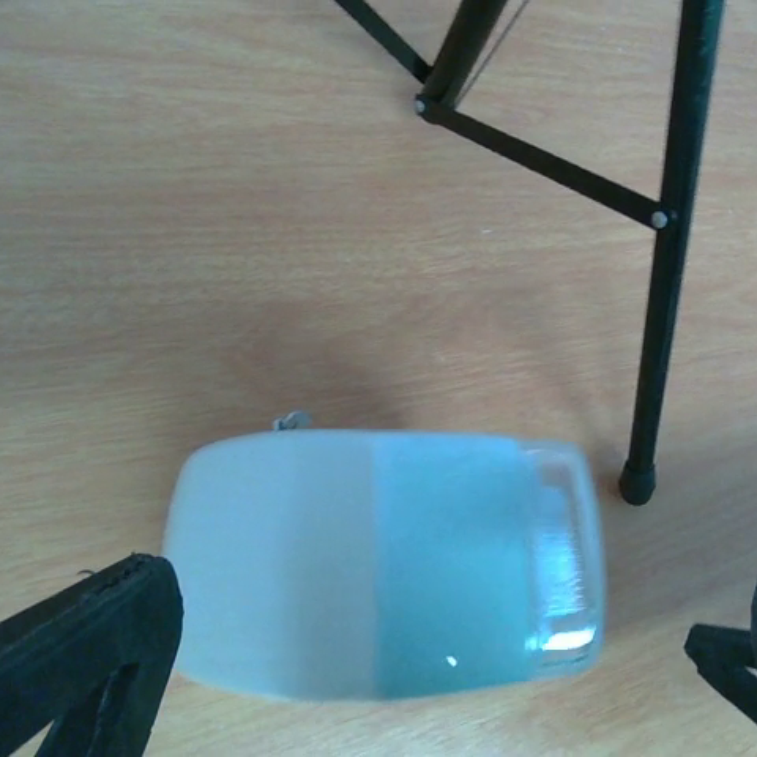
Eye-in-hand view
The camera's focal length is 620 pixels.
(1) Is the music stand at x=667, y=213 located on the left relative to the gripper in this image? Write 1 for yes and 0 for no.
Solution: 0
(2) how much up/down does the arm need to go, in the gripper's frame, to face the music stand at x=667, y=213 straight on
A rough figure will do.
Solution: up: 0.03 m
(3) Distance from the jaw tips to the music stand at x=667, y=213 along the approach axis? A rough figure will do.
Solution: 0.16 m
